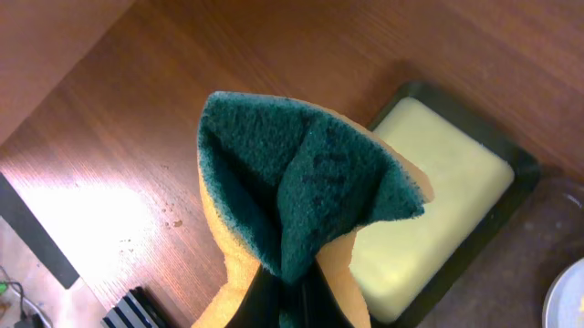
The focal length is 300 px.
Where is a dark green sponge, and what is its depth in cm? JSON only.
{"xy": [305, 181], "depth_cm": 8.5}
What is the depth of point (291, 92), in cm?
43.6
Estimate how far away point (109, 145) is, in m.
0.468
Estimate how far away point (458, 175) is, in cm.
37.6
